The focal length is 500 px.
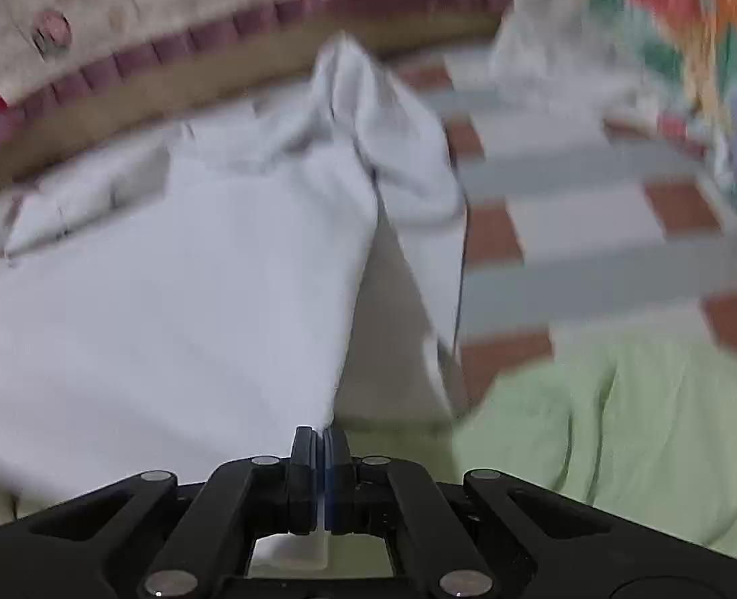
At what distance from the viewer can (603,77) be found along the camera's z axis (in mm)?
481

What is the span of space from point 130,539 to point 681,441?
12.06 inches

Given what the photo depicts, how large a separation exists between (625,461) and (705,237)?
0.217m

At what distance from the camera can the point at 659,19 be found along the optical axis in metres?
0.409

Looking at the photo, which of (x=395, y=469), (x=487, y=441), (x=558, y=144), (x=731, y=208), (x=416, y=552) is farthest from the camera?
(x=558, y=144)

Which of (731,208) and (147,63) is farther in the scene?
(147,63)

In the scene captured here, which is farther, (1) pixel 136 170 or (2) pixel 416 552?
(1) pixel 136 170

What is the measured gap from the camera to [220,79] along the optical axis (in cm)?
61.3

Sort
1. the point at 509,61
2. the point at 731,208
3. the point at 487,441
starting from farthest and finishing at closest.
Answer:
the point at 509,61 → the point at 731,208 → the point at 487,441

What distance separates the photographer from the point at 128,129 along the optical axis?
65.5cm

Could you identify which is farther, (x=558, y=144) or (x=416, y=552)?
(x=558, y=144)

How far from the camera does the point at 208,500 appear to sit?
0.077 m

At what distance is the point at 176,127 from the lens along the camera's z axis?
24.36 inches

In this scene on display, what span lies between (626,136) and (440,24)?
28.4 centimetres

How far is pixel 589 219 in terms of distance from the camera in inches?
15.29

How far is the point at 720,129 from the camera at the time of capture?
0.379 meters

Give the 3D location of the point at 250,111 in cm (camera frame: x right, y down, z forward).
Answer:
(-14.7, -24.4, 59.7)

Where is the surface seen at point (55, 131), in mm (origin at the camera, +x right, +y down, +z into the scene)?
(-478, -271, 635)

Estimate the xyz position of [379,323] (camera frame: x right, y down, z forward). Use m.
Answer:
(0.008, 0.018, 0.365)

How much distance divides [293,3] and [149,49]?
0.654 ft

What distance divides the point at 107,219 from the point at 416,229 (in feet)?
1.091

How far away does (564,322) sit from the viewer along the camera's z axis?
13.43 inches

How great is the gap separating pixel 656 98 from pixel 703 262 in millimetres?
211
